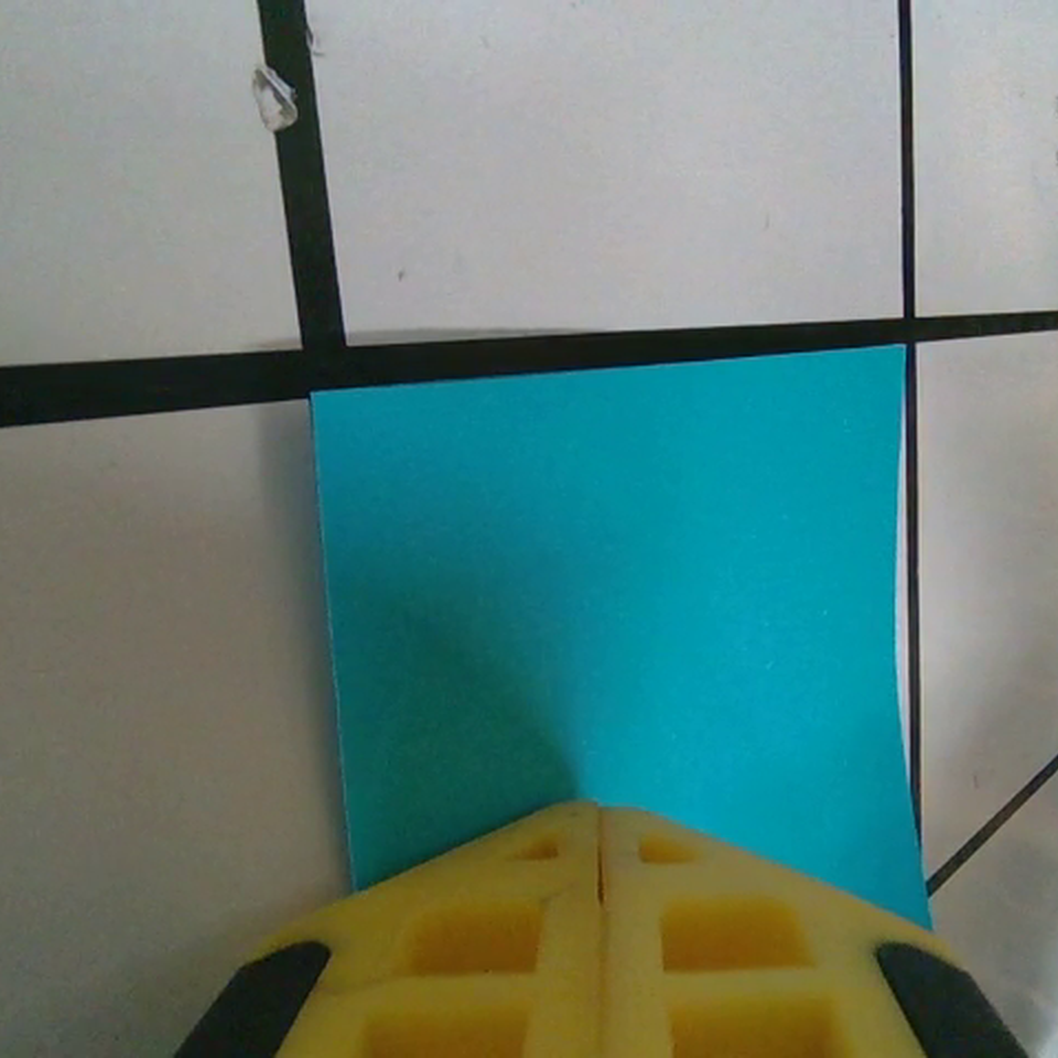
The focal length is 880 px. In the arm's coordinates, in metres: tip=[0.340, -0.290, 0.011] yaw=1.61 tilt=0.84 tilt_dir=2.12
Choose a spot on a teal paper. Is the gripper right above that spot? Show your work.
Teal paper: pixel (611, 583)
Where the gripper would land: (571, 843)
Offset right in the picture ≈ 0.005 m
Offset up in the picture ≈ 0.029 m
Picture right, in the arm's axes = (cos(yaw), sin(yaw)) = (cos(1.61), sin(1.61)) = (-0.039, 0.999)
Picture up, in the arm's axes = (-sin(yaw), cos(yaw)) = (-0.999, -0.039)
Move = offset right · picture right + offset up · picture up = 0.005 · (-0.039, 0.999) + 0.029 · (-0.999, -0.039) = (-0.029, 0.004) m
New position = tip + move = (0.340, -0.290) + (-0.029, 0.004) = (0.311, -0.286) m
Distance to move = √((-0.029)² + 0.004²) = 0.029 m
Lined up (within 0.02 m)? 0.029 ≥ 0.02, so no
